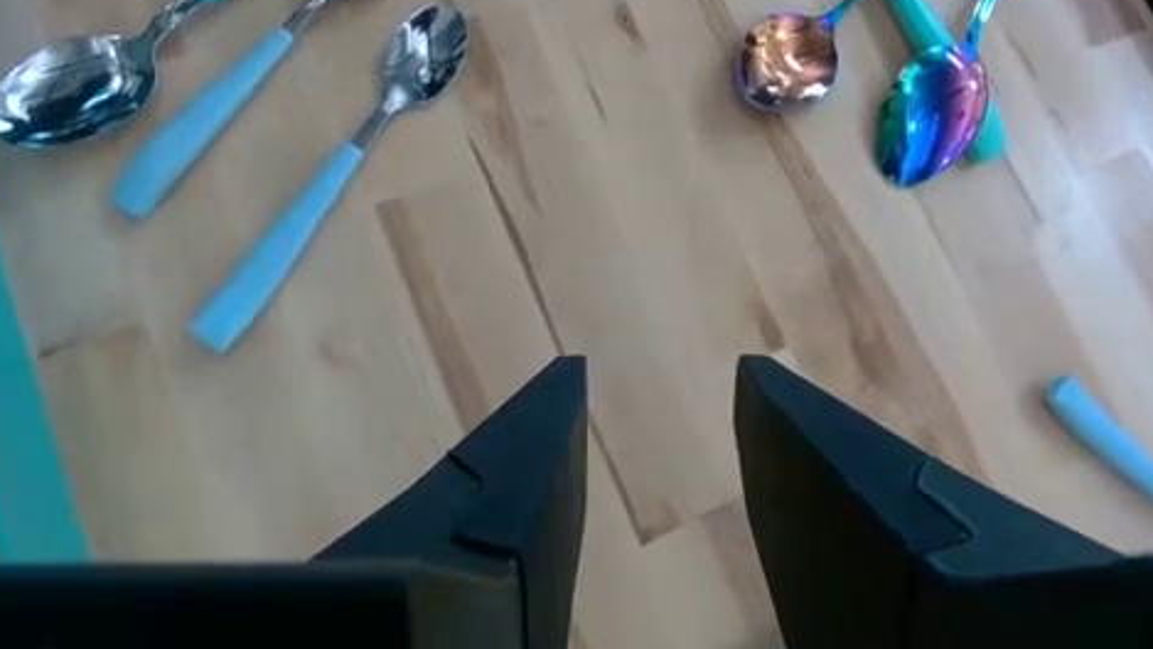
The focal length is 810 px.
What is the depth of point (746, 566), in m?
0.30
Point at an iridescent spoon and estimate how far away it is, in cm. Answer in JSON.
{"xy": [937, 99], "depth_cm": 35.3}
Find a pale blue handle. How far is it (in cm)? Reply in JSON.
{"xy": [178, 143], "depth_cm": 28.6}
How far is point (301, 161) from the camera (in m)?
0.30
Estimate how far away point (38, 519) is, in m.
0.22
